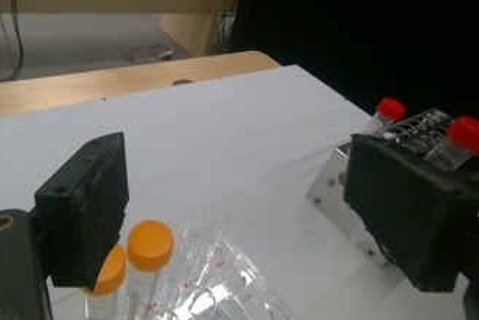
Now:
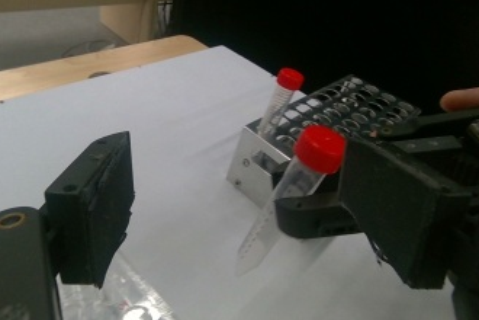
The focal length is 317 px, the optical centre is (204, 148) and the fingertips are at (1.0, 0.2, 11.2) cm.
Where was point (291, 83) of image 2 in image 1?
[392, 112]
